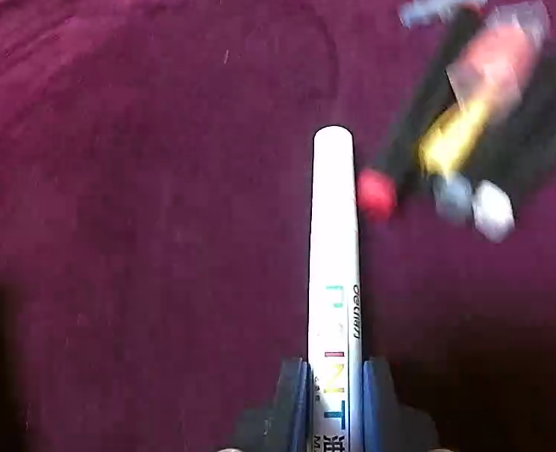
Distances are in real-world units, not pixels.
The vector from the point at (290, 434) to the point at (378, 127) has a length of 131 mm.
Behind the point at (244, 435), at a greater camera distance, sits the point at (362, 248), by 67 mm.
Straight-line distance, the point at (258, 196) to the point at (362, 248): 41 mm.
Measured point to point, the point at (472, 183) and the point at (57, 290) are 150 mm apart.
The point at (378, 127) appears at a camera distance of 179 mm.
